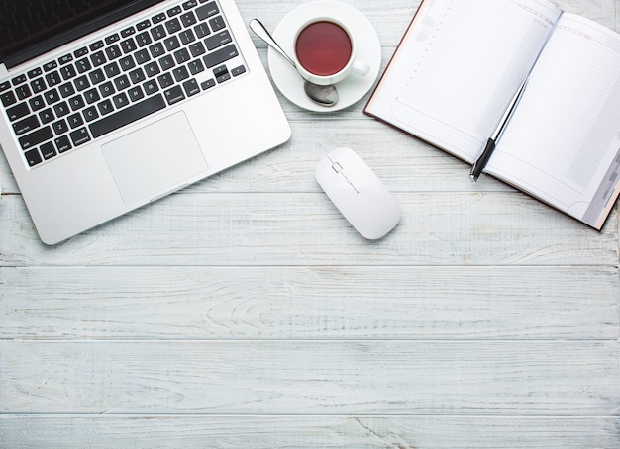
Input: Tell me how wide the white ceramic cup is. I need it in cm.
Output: 7.1 cm.
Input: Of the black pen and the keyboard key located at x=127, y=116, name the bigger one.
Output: The black pen.
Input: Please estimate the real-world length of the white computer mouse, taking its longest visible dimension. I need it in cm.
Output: 10.8 cm.
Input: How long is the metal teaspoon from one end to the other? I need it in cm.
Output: 13.4 cm.
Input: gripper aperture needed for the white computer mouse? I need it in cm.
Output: 5.6 cm.
